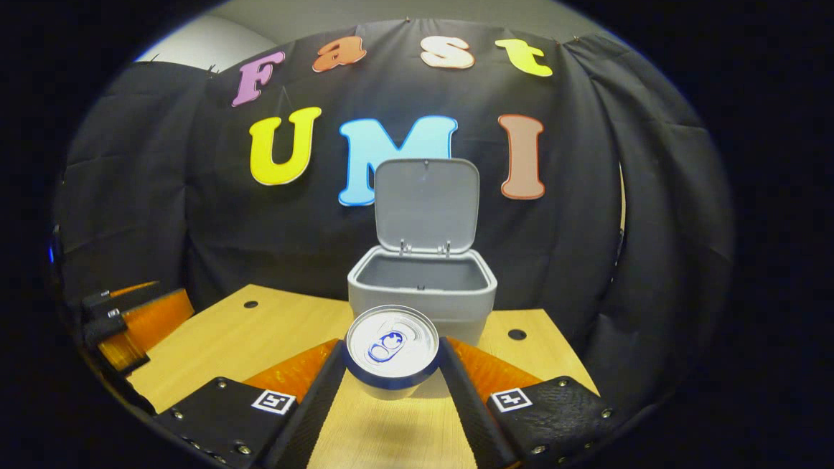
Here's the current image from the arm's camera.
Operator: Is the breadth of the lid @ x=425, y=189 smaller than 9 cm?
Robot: no
